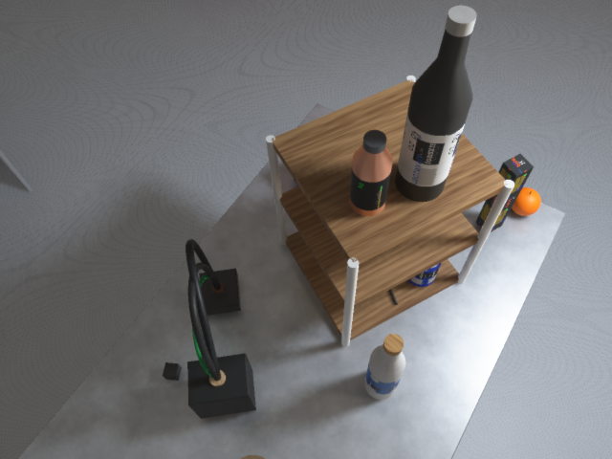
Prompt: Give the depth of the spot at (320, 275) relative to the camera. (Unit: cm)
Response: I'd say 110.7cm.

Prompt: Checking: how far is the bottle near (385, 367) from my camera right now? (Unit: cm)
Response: 85.2cm or so.

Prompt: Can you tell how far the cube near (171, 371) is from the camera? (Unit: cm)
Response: Somewhere near 100.2cm.

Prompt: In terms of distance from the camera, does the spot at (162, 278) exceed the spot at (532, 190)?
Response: Yes.

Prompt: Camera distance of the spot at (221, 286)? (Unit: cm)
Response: 107.8cm from the camera.

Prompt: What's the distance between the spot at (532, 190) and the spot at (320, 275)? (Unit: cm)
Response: Close to 49.9cm.

